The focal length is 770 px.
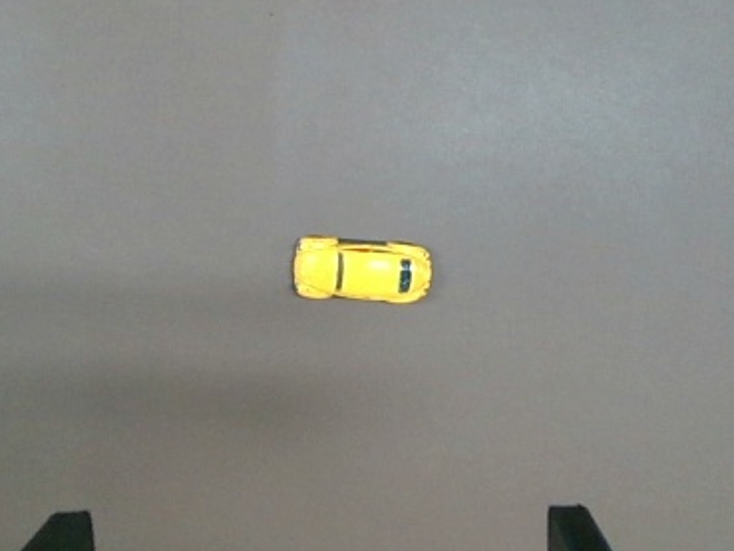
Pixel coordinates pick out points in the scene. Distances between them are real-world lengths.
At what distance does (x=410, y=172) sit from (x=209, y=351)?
21.7cm

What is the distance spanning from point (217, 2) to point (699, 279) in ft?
1.438

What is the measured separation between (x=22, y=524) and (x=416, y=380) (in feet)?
1.149

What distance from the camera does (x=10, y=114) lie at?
2.015ft

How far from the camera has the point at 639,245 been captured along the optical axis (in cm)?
60.5

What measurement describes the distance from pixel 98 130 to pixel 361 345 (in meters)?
0.272

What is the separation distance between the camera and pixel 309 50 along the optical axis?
23.55 inches

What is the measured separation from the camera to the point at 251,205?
0.616 metres

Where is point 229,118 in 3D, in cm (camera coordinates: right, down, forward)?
(-10.9, -12.5, 60.8)

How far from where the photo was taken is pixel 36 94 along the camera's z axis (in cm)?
61.2

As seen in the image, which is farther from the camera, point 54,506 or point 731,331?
point 54,506

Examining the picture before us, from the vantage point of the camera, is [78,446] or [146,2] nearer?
[146,2]

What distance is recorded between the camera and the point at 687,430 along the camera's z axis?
621 millimetres

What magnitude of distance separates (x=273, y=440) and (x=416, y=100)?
0.977 feet

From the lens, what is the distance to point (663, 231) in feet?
1.977

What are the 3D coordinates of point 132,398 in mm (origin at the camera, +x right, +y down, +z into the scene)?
(-192, 100, 636)

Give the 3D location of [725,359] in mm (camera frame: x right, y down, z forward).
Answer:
(286, 66, 612)

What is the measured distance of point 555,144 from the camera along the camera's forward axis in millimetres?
599

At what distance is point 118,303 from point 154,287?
3.2 cm

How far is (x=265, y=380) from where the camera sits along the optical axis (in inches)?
24.87
